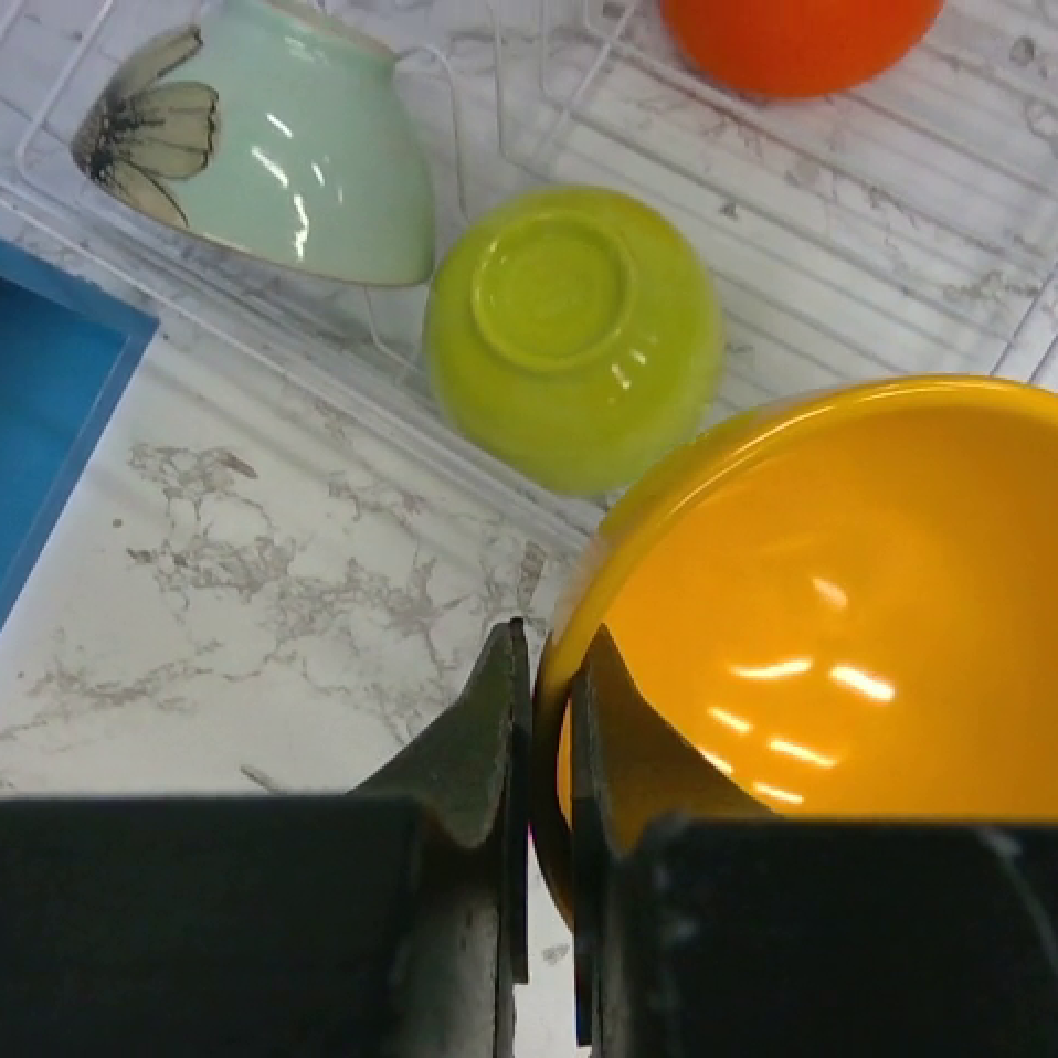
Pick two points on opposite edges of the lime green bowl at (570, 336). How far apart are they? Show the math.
Real size ≈ 9.6 cm
Opposite edges: (473, 439), (679, 233)
Size in the image = √((679 − 473)² + (439 − 233)²) = 291 px
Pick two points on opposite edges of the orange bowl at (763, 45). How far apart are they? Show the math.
Real size ≈ 8.1 cm
Opposite edges: (683, 48), (908, 48)
Size in the image = 908 − 683 = 225 px
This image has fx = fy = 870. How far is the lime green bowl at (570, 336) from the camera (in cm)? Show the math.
Distance from the camera = focal length × real size ÷ size in the image = 870 × 9.6 ÷ 291 = 28.7 cm
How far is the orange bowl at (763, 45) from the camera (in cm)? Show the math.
Distance from the camera = focal length × real size ÷ size in the image = 870 × 8.1 ÷ 225 = 31.3 cm
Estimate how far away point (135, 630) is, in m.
0.372
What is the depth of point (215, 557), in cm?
36.9
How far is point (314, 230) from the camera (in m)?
0.256
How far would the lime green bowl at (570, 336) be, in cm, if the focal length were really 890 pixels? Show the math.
Distance from the camera = focal length × real size ÷ size in the image = 890 × 9.6 ÷ 291 = 29.4 cm
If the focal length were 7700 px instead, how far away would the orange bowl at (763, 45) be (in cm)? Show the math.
Distance from the camera = focal length × real size ÷ size in the image = 7700 × 8.1 ÷ 225 = 277.2 cm
